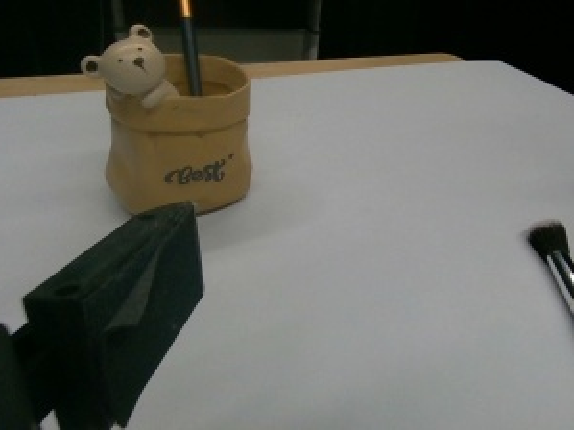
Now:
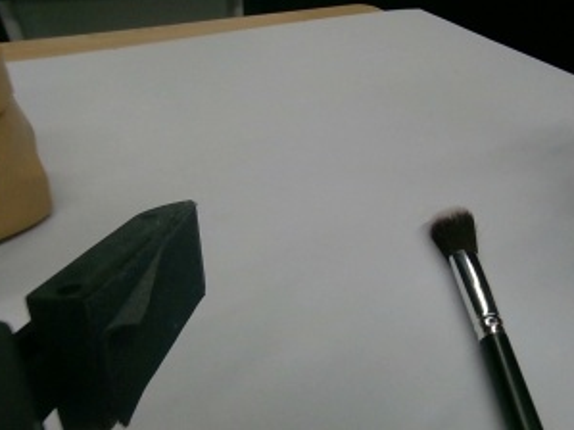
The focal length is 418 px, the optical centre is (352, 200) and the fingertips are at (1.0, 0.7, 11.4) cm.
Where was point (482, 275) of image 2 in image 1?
out of view
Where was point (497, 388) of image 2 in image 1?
out of view
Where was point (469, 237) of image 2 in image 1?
[562, 241]
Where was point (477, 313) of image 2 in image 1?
[572, 296]
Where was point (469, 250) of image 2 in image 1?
[563, 251]
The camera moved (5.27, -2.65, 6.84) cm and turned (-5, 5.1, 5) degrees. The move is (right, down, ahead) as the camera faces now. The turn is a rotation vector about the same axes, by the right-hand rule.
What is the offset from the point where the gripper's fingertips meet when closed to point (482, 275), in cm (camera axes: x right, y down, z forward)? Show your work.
Match in image 1: out of view, so can't triangulate
Estimated depth ≈ 19.6 cm
Right of the camera = (x - centre x) * depth / focal length = (482 - 352) * 19.6 / 418 = 6.1 cm
Down from the camera = (y - centre y) * depth / focal length = (275 - 200) * 19.6 / 418 = 3.5 cm
Offset = (right, down, depth) - fingertips = (6.1, 3.5, 19.6) - (1.0, 0.7, 11.4) = (5.1, 2.8, 8.2) cm
Would closing now pinch that exact spot? no
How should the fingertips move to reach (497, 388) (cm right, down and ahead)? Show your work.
Match in image 1: out of view, so can't triangulate
Estimated depth ≈ 15.9 cm
Right of the camera = (x - centre x) * depth / focal length = (497 - 352) * 15.9 / 418 = 5.5 cm
Down from the camera = (y - centre y) * depth / focal length = (388 - 200) * 15.9 / 418 = 7.2 cm
Offset = (right, down, depth) - fingertips = (5.5, 7.2, 15.9) - (1.0, 0.7, 11.4) = (4.5, 6.5, 4.5) cm
Would closing now pinch that exact spot? no
